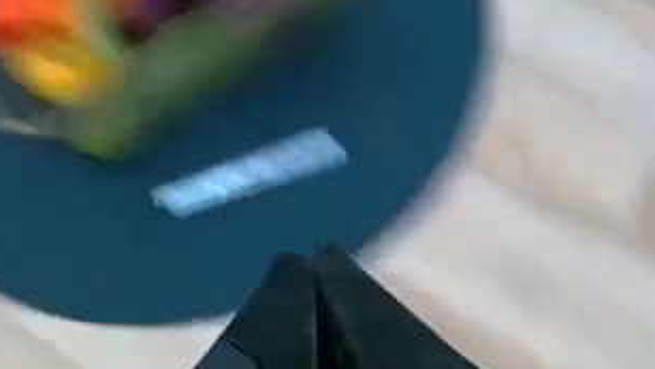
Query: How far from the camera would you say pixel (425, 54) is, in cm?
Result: approximately 43 centimetres
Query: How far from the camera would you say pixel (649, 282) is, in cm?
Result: approximately 40 centimetres
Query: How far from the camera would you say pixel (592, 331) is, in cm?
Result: approximately 39 centimetres
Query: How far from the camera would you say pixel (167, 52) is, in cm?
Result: approximately 33 centimetres
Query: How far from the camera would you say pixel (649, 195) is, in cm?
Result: approximately 42 centimetres
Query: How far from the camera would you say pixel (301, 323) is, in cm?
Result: approximately 8 centimetres
